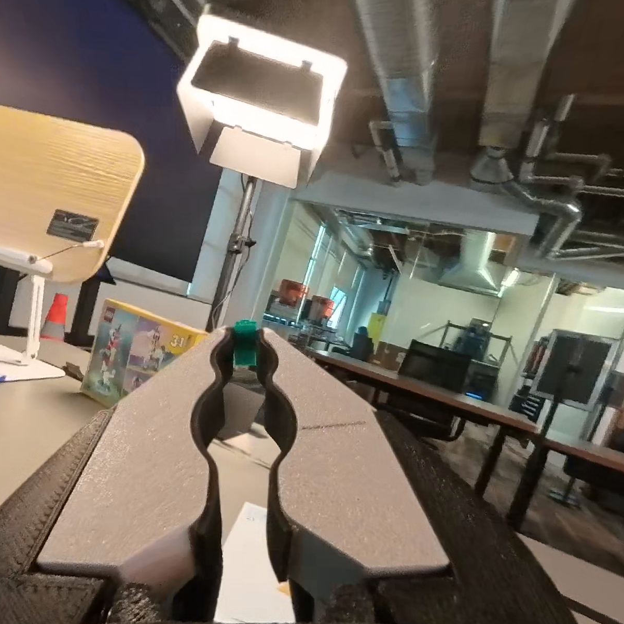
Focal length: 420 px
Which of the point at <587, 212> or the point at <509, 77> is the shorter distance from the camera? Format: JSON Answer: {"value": "point at <509, 77>"}
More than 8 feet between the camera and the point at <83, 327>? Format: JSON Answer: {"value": false}
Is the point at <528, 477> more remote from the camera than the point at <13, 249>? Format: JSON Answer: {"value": true}
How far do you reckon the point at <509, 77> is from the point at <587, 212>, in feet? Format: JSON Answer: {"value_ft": 8.5}
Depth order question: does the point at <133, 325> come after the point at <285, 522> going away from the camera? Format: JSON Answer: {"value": true}
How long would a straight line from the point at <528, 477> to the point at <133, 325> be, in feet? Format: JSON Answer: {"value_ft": 7.3}
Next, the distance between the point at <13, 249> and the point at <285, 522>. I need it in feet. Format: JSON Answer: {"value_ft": 2.0}
